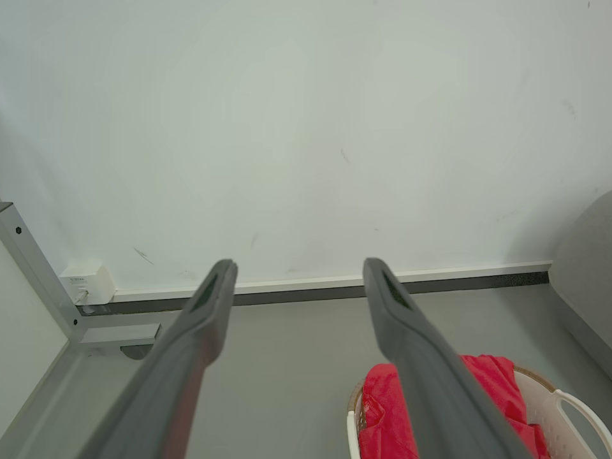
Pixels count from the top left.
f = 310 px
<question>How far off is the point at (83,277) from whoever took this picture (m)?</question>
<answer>0.676 metres.</answer>
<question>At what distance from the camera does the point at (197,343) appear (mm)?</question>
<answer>75 millimetres.</answer>
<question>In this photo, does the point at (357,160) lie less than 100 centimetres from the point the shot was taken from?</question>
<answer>Yep.</answer>
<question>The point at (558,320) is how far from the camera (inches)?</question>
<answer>27.4 inches.</answer>
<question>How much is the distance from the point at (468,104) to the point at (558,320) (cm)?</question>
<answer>52.5 centimetres.</answer>
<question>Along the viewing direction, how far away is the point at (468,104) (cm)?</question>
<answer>58.2 centimetres.</answer>
